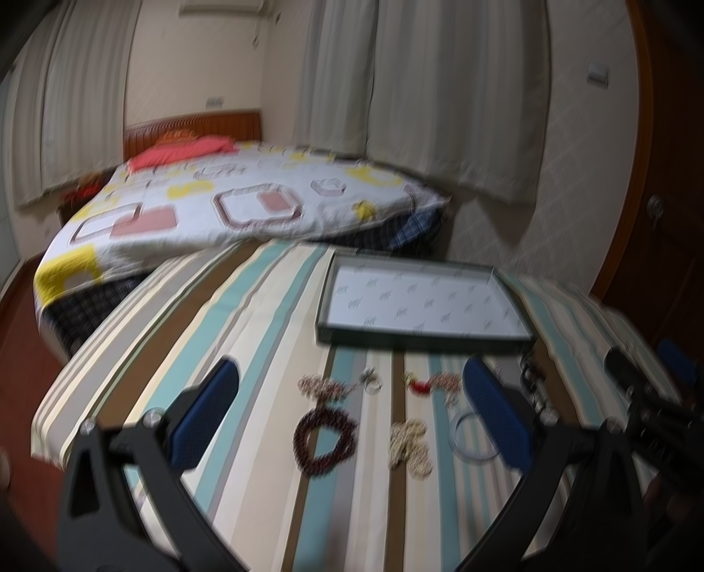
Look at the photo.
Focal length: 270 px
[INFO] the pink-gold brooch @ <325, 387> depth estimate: 28.3 cm.
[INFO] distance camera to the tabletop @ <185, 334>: 33.1 cm.
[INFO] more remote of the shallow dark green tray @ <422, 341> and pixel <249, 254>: Pixel <249, 254>.
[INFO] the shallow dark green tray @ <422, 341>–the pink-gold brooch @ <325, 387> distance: 13.9 cm.
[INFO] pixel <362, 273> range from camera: 51.0 cm.
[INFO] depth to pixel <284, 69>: 177.0 cm.
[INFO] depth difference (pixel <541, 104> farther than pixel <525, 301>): 13.9 cm.
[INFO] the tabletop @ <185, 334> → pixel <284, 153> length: 162.1 cm.
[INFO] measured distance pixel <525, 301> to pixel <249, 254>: 58.9 cm.
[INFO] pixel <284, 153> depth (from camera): 163.0 cm.
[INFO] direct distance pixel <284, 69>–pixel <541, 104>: 211.7 cm.
